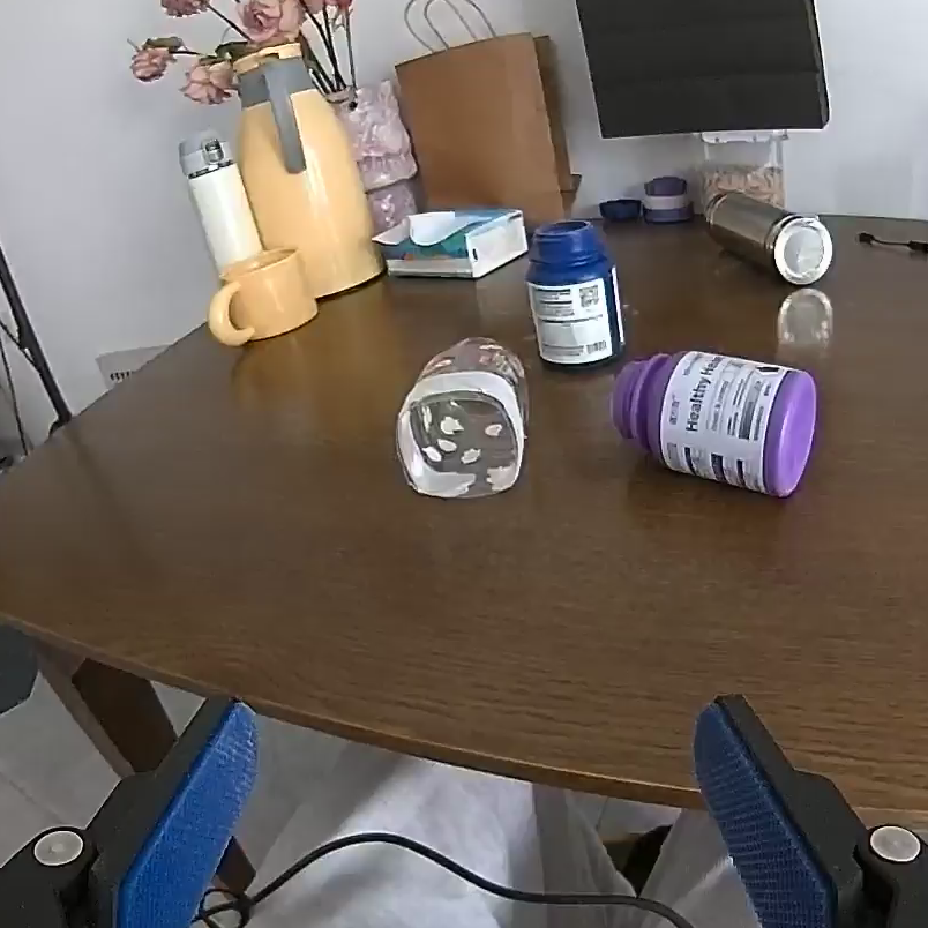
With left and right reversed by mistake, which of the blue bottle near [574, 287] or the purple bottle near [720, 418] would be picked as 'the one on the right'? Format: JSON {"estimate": "the blue bottle"}
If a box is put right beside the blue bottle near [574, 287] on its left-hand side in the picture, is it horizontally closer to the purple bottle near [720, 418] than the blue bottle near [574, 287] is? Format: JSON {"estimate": "no"}
